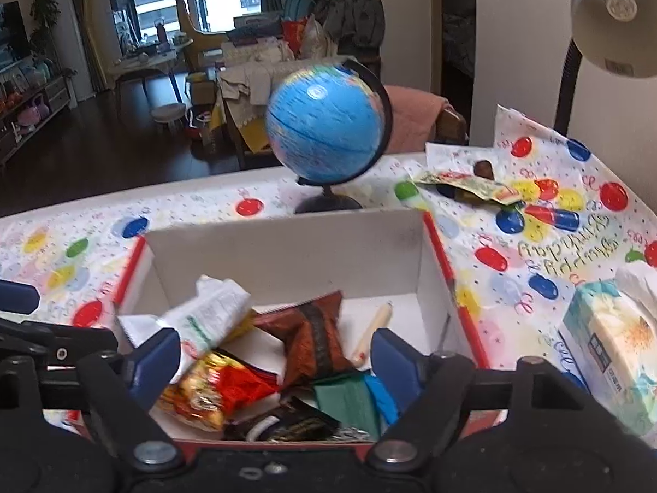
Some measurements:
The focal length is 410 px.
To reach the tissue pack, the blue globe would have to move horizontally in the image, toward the right.
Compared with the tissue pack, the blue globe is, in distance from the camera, farther.
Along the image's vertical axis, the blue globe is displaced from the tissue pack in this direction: up.
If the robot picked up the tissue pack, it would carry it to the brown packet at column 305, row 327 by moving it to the left in the frame.
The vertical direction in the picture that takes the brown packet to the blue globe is up.
